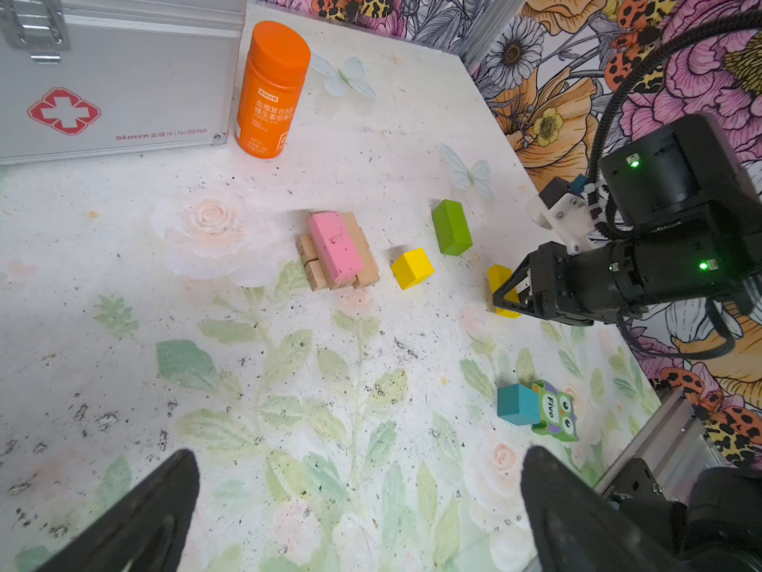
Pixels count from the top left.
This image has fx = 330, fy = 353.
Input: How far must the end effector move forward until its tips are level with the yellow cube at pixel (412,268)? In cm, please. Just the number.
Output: 26.3
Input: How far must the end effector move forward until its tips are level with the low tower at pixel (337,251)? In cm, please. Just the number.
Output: 22.3
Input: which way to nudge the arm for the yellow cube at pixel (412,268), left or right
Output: right
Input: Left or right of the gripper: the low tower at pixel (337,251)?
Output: left
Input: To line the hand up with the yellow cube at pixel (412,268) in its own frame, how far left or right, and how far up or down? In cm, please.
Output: 5.7 to the right / 6.3 down
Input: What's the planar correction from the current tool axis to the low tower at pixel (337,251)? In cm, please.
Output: 1.9 to the left / 2.8 down
